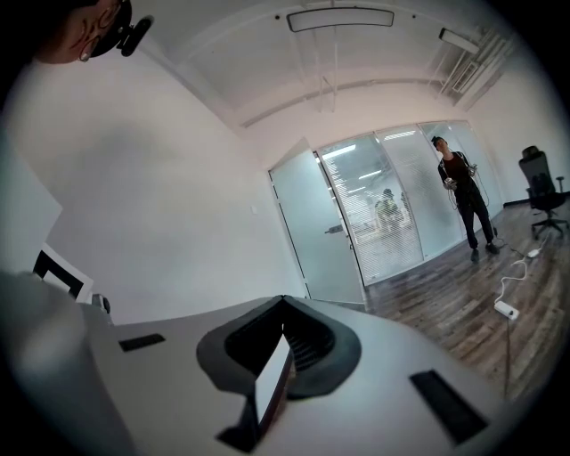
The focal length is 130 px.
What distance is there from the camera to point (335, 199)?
1.978m

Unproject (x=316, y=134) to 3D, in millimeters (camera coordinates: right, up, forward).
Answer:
(555, 1624, 2028)

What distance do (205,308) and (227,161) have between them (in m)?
1.168

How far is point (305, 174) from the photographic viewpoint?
1.742 metres

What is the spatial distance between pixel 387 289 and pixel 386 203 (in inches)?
50.09

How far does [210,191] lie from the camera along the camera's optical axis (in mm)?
801

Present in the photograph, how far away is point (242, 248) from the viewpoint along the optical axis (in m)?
0.961

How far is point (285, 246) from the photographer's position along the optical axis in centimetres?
199.4

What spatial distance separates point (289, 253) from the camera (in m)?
2.038

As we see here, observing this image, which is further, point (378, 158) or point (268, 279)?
point (378, 158)

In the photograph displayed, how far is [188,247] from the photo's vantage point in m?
0.540

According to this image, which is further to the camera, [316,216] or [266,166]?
[266,166]

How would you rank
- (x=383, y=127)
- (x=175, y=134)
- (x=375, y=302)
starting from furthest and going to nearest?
(x=383, y=127) > (x=375, y=302) > (x=175, y=134)

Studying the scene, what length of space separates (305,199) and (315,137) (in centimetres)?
121.2

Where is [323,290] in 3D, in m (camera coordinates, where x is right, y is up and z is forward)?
(0.596, -0.955, 1.897)

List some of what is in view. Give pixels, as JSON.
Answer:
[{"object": "frosted glass door", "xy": [315, 231]}, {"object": "glass partition", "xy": [393, 215]}]

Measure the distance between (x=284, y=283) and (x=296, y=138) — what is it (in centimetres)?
233.3

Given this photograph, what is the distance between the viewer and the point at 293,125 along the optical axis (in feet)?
6.997
